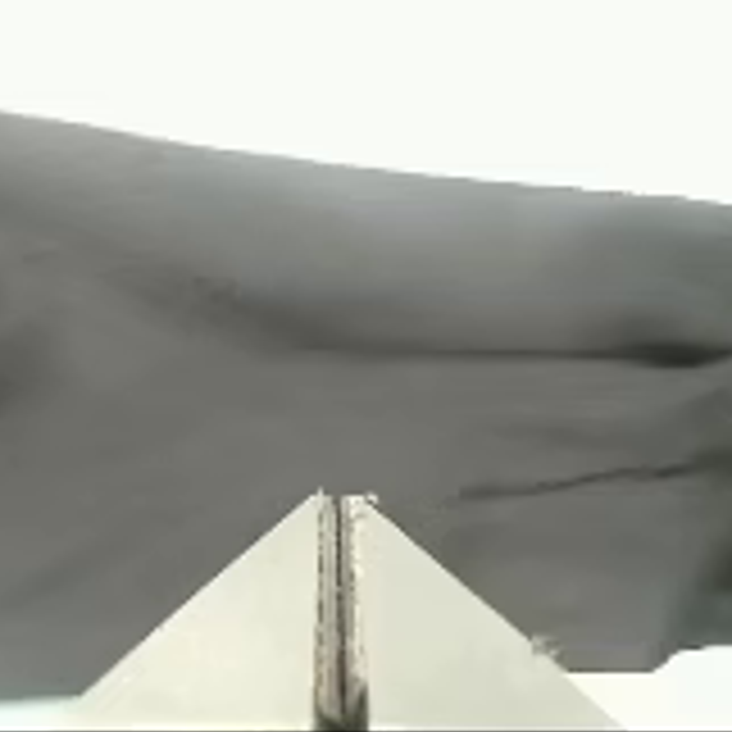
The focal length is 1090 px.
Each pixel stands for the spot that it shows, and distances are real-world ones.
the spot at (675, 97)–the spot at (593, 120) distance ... 1.4 inches
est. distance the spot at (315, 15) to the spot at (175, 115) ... 2.1 inches
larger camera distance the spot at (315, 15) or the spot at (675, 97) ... the spot at (675, 97)
